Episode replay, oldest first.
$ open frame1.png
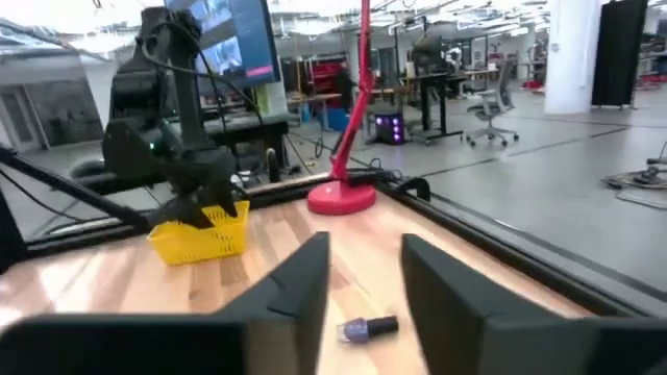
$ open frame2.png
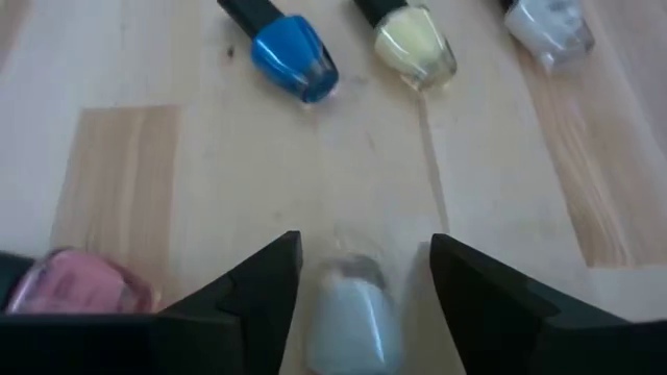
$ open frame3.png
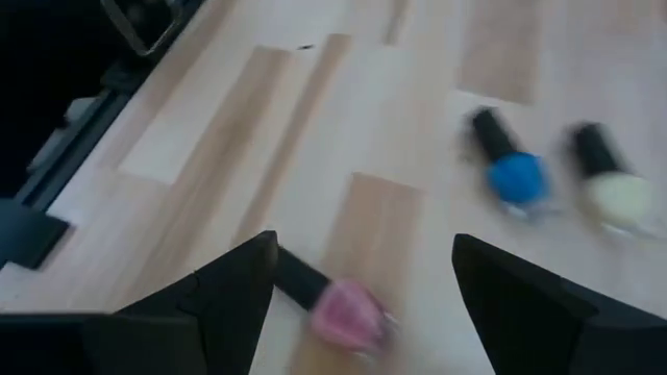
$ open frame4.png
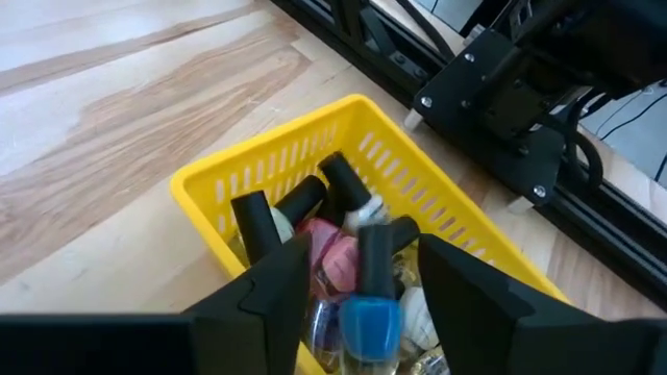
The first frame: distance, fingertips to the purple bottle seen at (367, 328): 0.263 meters
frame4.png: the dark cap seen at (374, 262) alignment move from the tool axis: 0.005 meters right; 0.017 meters down
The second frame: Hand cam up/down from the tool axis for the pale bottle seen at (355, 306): down
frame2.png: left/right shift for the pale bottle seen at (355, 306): 0.004 meters left
